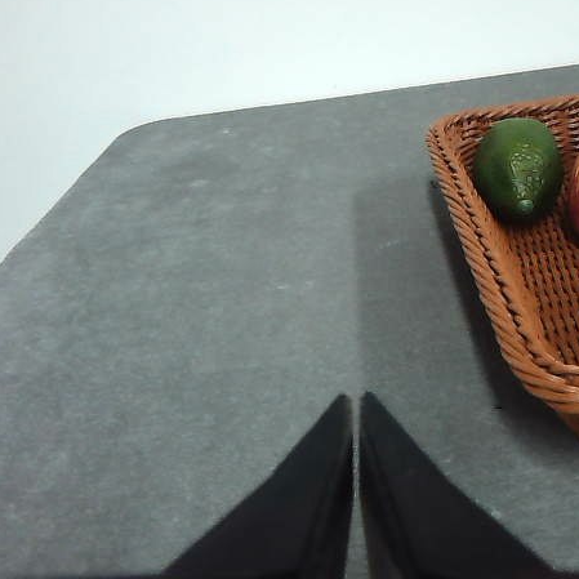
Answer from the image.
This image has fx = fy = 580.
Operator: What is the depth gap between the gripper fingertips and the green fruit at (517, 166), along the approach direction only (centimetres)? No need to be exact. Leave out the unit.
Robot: 25
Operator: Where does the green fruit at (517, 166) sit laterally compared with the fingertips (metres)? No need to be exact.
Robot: 0.10 to the right
